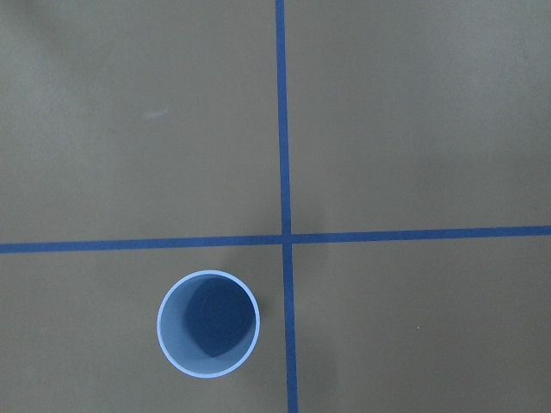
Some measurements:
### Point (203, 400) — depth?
Roughly 395 millimeters.

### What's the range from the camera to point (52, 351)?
Roughly 401 millimeters.

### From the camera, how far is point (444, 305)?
Roughly 410 millimeters.

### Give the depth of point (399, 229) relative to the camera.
Roughly 422 millimeters.

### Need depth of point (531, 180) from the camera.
Roughly 430 millimeters.

